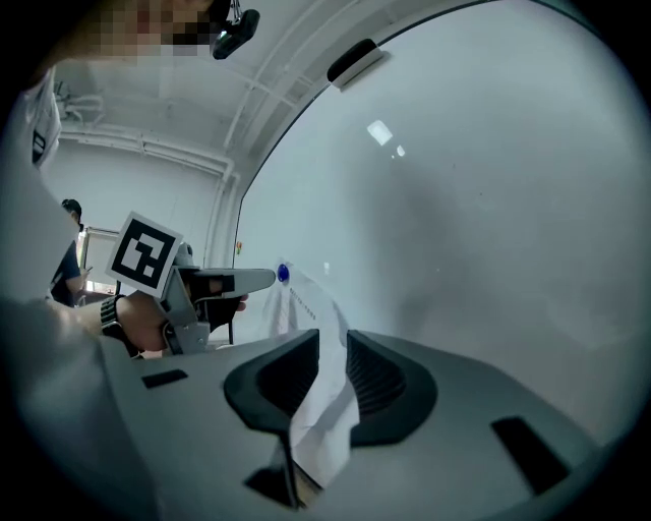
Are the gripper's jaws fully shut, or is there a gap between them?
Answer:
Partly open, with a small gap
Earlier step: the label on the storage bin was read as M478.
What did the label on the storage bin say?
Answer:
M478
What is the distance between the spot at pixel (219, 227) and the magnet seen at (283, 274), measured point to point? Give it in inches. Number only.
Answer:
81.7
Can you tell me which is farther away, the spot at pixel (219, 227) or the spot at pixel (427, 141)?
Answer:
spot at pixel (219, 227)
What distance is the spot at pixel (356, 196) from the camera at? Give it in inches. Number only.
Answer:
6.1
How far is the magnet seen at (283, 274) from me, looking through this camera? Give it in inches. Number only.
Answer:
9.4
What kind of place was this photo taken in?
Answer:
It is an indoor room with pale walls, next to a large, glossy whiteboard.
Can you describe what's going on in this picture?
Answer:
A gripper has a piece of white paper between its black jaws in front of a whiteboard, while a person's hand with a second gripper bearing a square black-and-white marker reaches toward a round blue object at the top of the paper.
